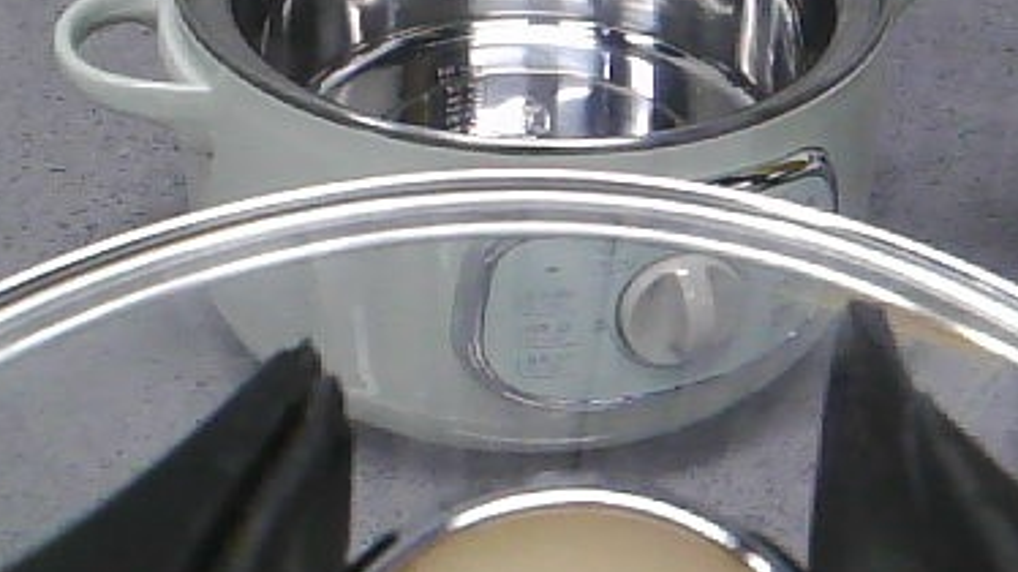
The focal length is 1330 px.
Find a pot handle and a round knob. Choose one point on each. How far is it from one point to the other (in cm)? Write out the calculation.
Pot handle: pixel (140, 1), depth ≈ 43.3 cm
Round knob: pixel (679, 306), depth ≈ 37.1 cm
Offset in the image plane ≈ 19.4 cm
Depth offset = 43.3 - 37.1 = 6.2 cm
Straight-line distance = √(offset in the image plane² + depth offset²) = √(19.4² + 6.2²) = 20.4 cm
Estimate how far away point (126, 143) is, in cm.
57.0
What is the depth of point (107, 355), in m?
0.465
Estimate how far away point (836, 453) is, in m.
0.123
